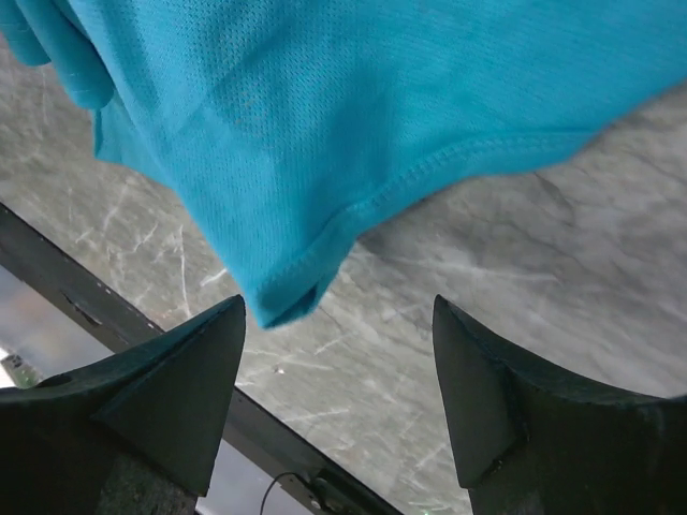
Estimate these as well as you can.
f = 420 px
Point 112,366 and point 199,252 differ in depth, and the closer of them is point 112,366.
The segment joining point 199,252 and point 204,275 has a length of 2.0 cm.
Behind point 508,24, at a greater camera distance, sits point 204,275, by 17.2 cm.
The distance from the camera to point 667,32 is 9.9 cm.
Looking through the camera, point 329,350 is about 25.9 cm away.
